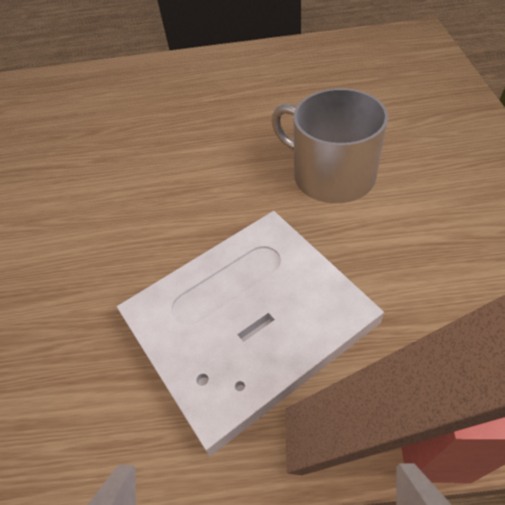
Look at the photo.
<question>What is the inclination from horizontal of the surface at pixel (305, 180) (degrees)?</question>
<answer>90</answer>
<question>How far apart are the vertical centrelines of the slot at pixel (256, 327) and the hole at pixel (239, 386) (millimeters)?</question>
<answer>51</answer>
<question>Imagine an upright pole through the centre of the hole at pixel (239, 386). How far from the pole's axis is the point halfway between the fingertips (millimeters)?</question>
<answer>107</answer>
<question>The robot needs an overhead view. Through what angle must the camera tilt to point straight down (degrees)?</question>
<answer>37</answer>
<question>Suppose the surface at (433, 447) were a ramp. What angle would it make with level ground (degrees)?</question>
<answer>90</answer>
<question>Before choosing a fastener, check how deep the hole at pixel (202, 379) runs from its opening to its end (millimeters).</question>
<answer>8</answer>
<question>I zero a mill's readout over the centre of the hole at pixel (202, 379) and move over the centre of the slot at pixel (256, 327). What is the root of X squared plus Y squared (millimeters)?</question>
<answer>60</answer>
